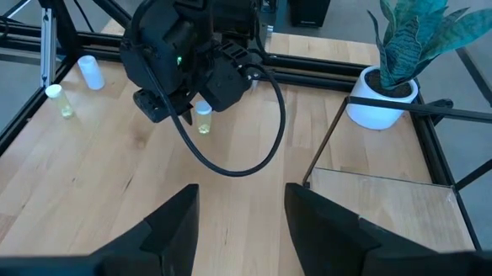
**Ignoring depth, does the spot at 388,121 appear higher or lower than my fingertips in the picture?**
higher

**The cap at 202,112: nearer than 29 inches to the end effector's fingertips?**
yep

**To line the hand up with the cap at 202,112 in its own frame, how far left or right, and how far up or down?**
1.6 inches left, 1.7 inches down

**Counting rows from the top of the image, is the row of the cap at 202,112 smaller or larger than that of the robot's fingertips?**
smaller

